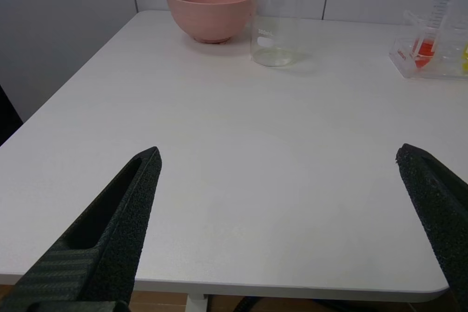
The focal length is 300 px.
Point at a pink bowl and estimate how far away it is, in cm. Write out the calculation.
Pixel: (211, 20)
Endpoints: (175, 21), (247, 21)
Size in pixels = 247 - 175 = 72 px
Real size ≈ 12.0 cm
Depth = focal length · real size / size in pixels = 300 · 12.0 / 72 = 50.0 cm
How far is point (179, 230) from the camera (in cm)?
24.5
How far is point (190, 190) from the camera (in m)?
0.28
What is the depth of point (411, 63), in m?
0.46
